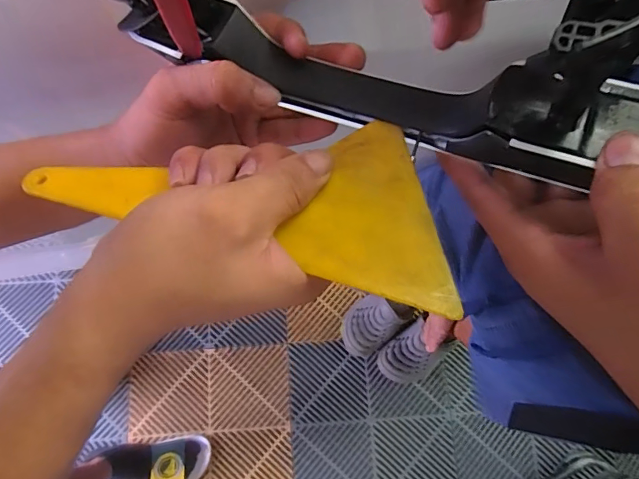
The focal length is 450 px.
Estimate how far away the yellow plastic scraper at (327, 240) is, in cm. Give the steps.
Edge pixels: (22, 181), (463, 312)
Physical size ≈ 22.9 cm
Size in pixels = √((463 - 22)² + (312 - 181)²) = 460 px
Distance from the camera = focal length · physical size / size in pixels = 450 · 22.9 / 460 = 22.4 cm
